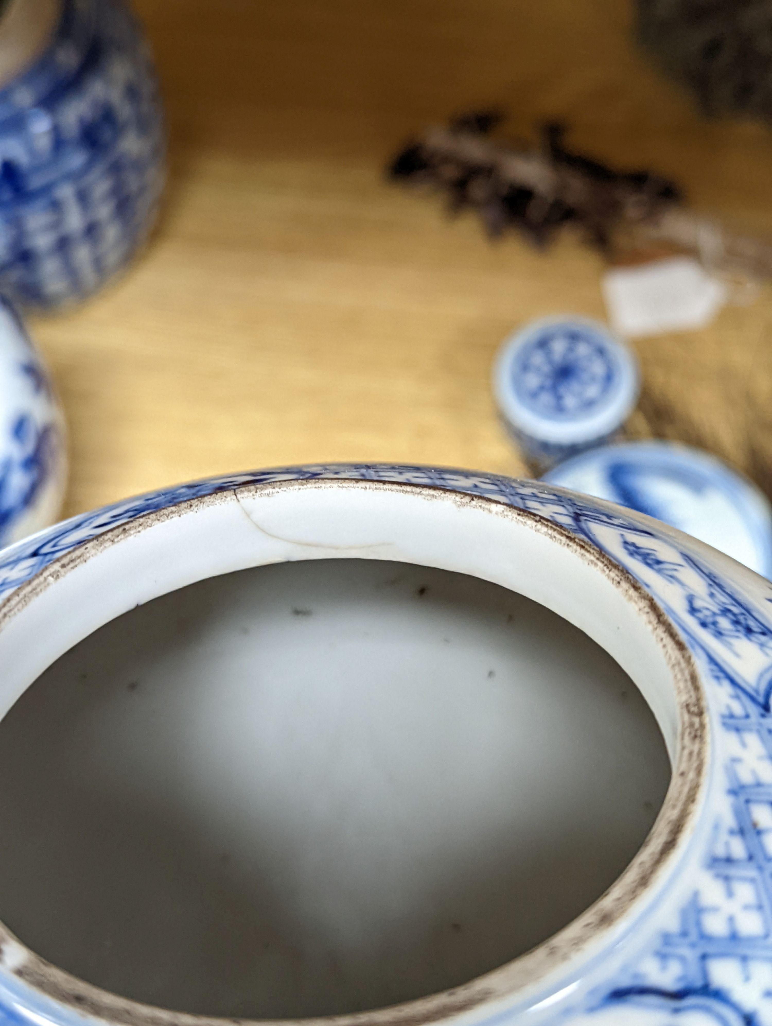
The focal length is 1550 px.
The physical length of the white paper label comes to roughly 5 cm.
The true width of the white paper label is 3 cm.
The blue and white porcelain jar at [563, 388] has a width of 5 cm.
